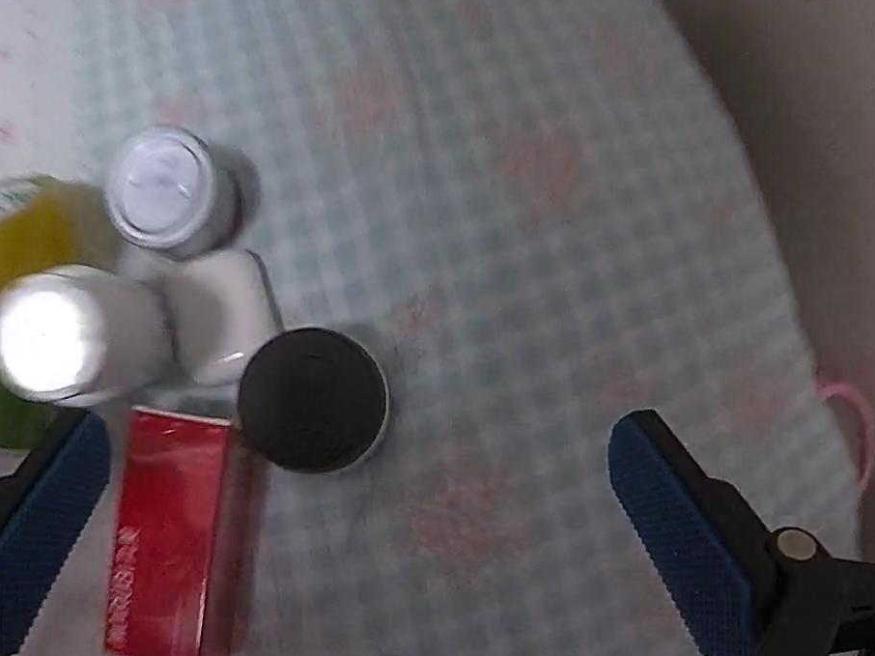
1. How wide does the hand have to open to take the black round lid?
2.1 inches
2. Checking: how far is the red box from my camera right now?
7.3 inches
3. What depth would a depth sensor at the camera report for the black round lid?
8.2 inches
